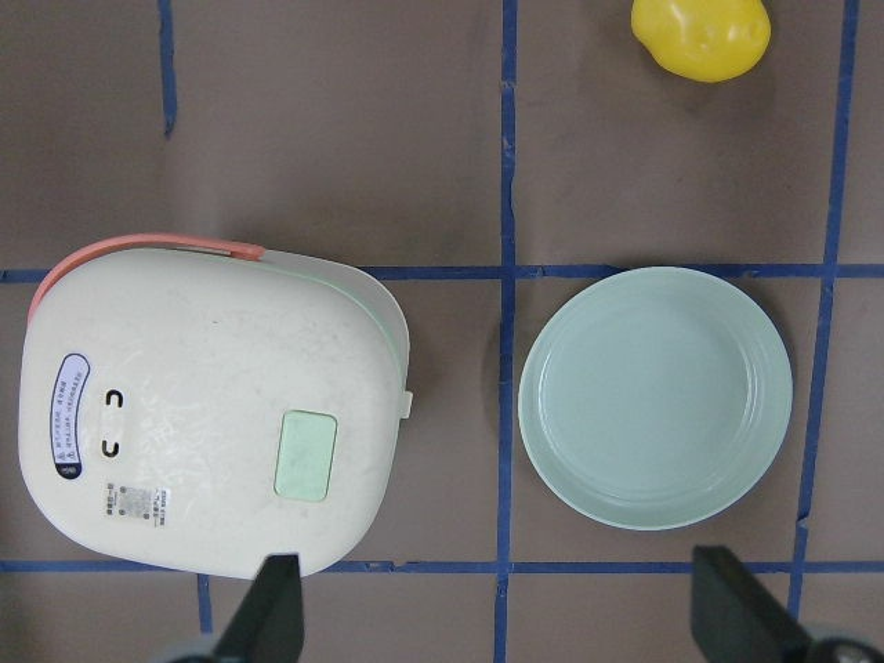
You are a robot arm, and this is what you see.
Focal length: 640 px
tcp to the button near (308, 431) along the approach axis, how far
approx. 5.8 in
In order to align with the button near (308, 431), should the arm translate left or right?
left
